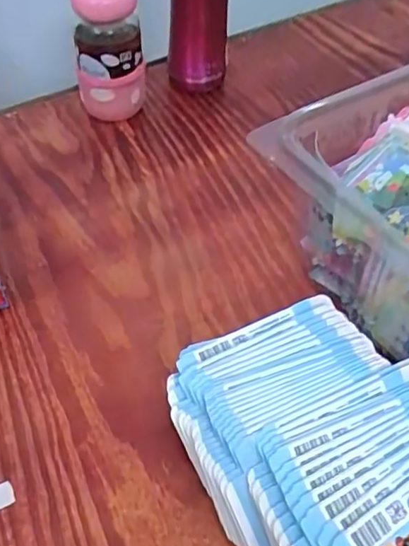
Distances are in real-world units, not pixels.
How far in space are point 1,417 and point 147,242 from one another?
21.5cm

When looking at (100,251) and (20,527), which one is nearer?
(20,527)

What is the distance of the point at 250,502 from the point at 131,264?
0.258 meters

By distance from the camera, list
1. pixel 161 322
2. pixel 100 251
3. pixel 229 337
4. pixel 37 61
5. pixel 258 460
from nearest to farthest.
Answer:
pixel 258 460 → pixel 229 337 → pixel 161 322 → pixel 100 251 → pixel 37 61

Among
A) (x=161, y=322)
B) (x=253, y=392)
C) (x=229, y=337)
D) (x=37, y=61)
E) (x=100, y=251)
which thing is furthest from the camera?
(x=37, y=61)

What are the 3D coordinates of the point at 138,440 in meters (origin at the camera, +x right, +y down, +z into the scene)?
(-0.048, 0.123, 0.385)

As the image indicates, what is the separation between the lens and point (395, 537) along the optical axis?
0.313 m

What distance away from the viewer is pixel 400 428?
35.1 centimetres

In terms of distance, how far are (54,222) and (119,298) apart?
0.115 meters

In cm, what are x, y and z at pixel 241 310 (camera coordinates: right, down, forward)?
(3.1, 3.3, 47.1)

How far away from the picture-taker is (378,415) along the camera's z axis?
1.170ft

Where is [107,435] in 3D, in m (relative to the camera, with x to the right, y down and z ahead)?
(-0.072, 0.119, 0.386)

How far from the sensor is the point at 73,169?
2.022 ft

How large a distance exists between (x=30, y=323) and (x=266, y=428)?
0.220m

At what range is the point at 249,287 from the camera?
49.1 centimetres

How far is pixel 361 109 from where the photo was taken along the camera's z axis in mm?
446

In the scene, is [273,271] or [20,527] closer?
[20,527]

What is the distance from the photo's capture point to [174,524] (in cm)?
34.3

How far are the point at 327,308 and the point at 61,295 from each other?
0.225 metres

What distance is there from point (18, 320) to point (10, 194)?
178mm

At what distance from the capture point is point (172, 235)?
0.532m

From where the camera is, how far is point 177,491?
362 millimetres

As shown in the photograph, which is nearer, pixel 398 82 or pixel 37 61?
pixel 398 82
